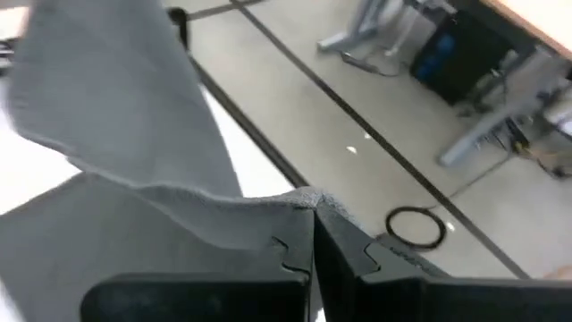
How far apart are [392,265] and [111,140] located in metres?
0.25

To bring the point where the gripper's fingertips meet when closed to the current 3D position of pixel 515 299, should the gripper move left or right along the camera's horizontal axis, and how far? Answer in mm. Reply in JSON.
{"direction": "right", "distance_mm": 18}

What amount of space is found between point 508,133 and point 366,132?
1.32m

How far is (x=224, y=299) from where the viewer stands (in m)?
0.04

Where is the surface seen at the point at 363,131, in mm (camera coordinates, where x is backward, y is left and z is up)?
(-1924, -507, 203)

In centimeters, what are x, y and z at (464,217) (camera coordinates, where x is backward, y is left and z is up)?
(-175.9, -108.6, -33.8)

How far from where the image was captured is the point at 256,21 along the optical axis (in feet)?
7.33

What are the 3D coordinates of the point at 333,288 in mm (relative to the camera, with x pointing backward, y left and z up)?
(-76, -12, -33)

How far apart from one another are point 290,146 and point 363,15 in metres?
1.34

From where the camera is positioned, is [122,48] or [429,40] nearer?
[122,48]

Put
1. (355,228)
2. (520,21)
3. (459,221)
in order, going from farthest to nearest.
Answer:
(459,221) > (520,21) > (355,228)

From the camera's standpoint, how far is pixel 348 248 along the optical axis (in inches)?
2.72

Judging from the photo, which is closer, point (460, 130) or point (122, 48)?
point (122, 48)

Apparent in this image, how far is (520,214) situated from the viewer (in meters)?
1.89

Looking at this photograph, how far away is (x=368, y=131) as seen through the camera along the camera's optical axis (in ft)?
6.39

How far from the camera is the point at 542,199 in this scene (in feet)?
6.64

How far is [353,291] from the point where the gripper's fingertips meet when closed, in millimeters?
49

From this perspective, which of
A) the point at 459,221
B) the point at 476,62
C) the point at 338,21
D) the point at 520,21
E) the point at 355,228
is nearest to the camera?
the point at 355,228

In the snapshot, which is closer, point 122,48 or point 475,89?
point 122,48

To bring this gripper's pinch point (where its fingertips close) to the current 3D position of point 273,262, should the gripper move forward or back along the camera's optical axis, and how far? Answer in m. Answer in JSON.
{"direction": "back", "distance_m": 0.048}

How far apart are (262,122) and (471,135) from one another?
1474mm

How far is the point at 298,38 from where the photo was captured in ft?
7.41

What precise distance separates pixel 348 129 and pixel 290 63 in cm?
64.6

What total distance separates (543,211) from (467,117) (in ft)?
2.72

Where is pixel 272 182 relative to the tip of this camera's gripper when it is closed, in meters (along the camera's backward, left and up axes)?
(-0.470, 0.040, -0.022)

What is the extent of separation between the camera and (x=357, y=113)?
2006 millimetres

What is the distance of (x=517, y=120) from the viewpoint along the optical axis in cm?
241.3
